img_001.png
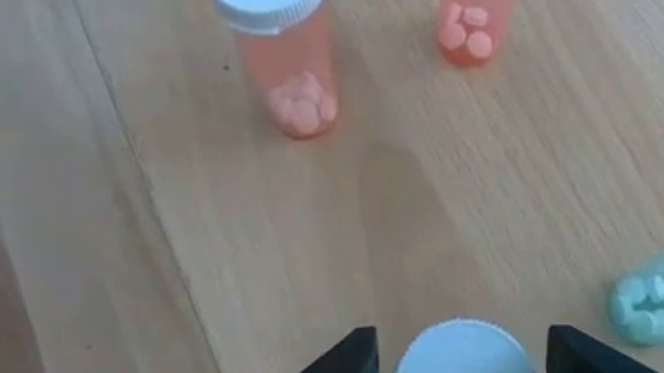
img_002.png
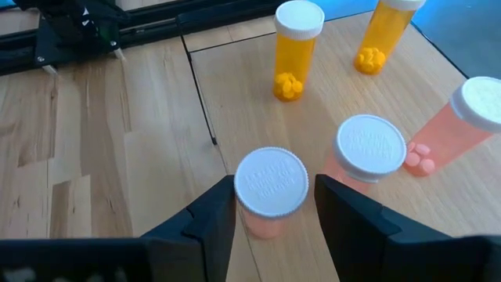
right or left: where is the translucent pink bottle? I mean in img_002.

Right.

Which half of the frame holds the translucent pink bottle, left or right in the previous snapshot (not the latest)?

Right.

